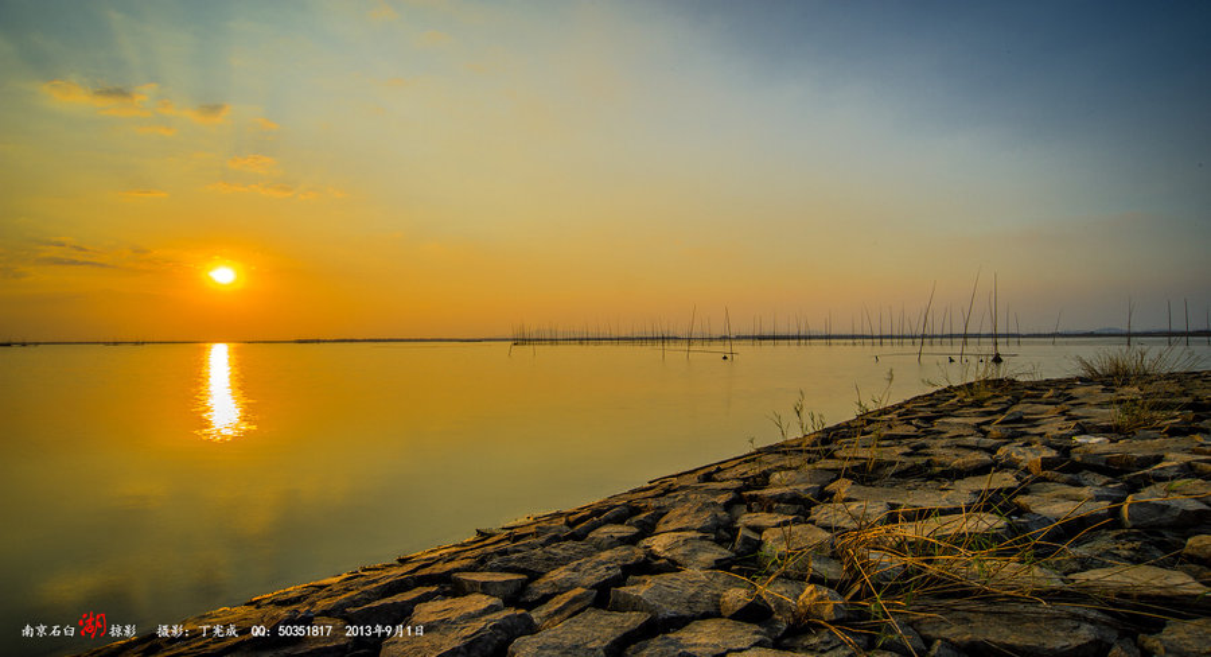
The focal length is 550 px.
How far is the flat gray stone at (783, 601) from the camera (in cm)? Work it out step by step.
Endpoints: (798, 581), (787, 624)
Actual size ≈ 20.5 cm
Size in pixels = √((798 - 787)² + (624 - 581)²) = 44 px
Depth = focal length · actual size / size in pixels = 550 · 20.5 / 44 = 256.2 cm
